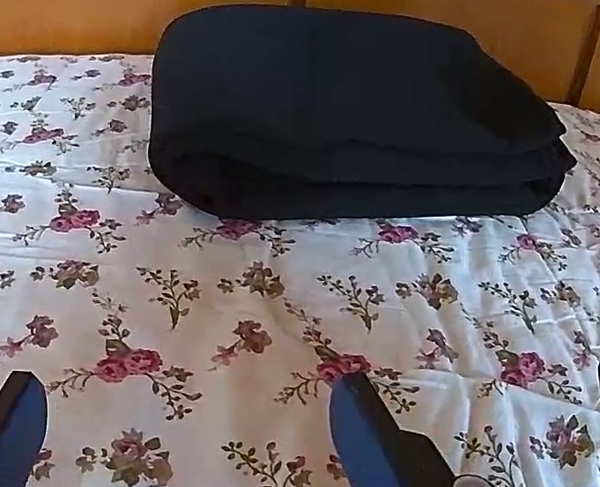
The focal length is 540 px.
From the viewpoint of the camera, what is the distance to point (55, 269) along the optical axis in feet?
0.880

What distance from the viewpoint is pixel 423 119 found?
1.114 feet

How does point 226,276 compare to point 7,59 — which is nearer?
point 226,276

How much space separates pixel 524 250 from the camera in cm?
33.8

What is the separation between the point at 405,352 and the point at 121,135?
0.862 ft

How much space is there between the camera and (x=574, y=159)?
33.9 cm

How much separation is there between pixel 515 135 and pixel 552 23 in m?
0.354

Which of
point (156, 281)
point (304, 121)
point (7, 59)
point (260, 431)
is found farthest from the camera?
point (7, 59)

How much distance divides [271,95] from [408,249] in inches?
4.92

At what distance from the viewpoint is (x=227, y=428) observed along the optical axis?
0.684 ft

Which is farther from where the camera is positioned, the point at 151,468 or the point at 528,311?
the point at 528,311

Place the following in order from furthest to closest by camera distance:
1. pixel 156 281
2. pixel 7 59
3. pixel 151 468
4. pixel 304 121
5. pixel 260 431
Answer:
pixel 7 59 → pixel 304 121 → pixel 156 281 → pixel 260 431 → pixel 151 468

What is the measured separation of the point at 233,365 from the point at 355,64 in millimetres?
249

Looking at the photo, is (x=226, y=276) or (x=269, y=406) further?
(x=226, y=276)

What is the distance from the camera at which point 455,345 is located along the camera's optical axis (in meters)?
0.266

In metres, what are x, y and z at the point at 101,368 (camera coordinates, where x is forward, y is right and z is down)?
(0.223, -0.085, 0.056)

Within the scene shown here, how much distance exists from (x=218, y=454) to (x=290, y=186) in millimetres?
165

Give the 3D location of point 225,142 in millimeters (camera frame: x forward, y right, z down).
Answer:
(291, -40, -55)

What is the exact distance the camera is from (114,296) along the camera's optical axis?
10.21 inches

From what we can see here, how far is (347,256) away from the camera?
0.311 m

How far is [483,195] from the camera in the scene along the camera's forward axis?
1.152 feet

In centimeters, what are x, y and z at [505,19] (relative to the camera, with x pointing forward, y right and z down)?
(57.2, 25.4, -25.6)

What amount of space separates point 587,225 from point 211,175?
0.291 metres
